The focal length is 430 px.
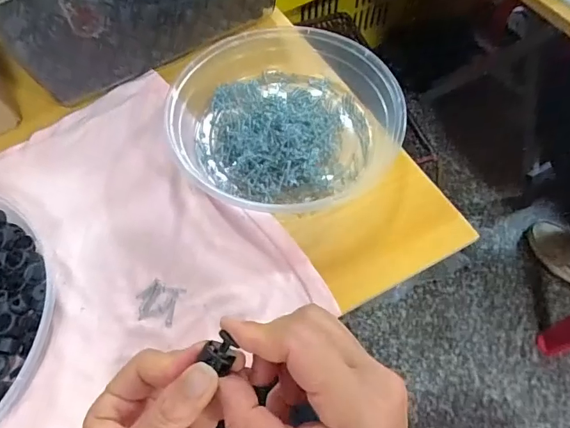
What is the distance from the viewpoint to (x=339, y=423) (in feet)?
0.614

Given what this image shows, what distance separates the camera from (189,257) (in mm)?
351

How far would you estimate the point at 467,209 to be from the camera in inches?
38.98

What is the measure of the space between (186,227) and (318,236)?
0.364 ft

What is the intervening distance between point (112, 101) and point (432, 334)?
71.6cm

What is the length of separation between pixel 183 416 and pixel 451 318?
2.540ft

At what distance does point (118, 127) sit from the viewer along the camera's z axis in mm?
421

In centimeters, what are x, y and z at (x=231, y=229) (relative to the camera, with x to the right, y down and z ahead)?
(-4.5, 1.3, 36.0)

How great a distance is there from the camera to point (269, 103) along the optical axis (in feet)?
1.348

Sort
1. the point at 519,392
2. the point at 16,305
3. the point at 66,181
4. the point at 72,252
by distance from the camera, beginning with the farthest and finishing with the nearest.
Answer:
the point at 519,392 > the point at 66,181 > the point at 72,252 > the point at 16,305

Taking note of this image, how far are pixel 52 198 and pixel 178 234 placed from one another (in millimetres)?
126

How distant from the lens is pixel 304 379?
7.57 inches

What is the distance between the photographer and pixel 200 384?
0.207 metres

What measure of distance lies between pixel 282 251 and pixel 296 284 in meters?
0.029

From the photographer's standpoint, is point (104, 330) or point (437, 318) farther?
point (437, 318)

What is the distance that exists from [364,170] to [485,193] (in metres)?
0.713

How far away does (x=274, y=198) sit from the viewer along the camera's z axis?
37.1cm

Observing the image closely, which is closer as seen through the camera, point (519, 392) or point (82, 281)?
point (82, 281)

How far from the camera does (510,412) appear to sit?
79.8 cm

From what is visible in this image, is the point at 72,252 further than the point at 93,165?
No

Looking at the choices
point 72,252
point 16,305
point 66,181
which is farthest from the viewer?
point 66,181

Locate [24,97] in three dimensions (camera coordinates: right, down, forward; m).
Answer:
(-0.276, -0.124, 0.443)

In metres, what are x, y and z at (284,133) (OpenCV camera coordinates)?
(-0.001, -0.071, 0.384)
